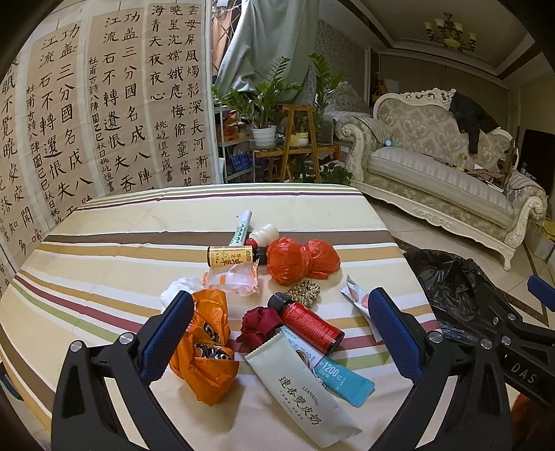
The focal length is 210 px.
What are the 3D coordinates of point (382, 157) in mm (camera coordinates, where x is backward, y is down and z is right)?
(-1395, -569, 768)

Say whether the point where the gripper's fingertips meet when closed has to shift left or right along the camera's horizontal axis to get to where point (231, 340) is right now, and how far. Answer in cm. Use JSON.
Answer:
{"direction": "left", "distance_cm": 4.2}

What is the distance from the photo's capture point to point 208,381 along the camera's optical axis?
0.352ft

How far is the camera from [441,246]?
1.216 meters

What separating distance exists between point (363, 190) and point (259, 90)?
1107 mm

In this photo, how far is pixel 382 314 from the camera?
0.089 meters

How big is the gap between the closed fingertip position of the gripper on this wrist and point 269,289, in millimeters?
90

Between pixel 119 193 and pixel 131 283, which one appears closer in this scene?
pixel 131 283

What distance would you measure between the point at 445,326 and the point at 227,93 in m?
1.463

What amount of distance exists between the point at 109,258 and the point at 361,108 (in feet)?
14.113

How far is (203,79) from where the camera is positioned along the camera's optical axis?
2.674 feet

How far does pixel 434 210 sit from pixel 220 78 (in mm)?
1718

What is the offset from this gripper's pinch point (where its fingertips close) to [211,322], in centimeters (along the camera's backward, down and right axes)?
(-2.0, 3.5, -5.4)

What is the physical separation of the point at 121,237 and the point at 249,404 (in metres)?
0.327

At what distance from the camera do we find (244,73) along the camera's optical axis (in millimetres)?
1107

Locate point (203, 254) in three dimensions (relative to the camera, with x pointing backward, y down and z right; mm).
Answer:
(-262, 28, -100)

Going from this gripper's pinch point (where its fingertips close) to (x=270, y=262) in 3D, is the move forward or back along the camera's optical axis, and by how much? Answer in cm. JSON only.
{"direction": "forward", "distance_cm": 7.7}

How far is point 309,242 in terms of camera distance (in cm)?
22.8

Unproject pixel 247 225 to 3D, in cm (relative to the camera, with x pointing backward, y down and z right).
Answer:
(-29.0, -1.0, -4.5)

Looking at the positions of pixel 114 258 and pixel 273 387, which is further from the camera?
pixel 114 258

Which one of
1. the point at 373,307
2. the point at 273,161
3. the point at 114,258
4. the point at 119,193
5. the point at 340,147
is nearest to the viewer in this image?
the point at 373,307

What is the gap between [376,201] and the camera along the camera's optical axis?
1.695m

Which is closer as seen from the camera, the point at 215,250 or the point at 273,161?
the point at 215,250

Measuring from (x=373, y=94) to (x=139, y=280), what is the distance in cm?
525.9

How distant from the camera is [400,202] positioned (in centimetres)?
144.8

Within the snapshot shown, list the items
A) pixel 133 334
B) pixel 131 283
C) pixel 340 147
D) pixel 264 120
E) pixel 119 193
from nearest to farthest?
pixel 133 334
pixel 131 283
pixel 119 193
pixel 264 120
pixel 340 147

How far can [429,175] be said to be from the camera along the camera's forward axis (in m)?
1.182
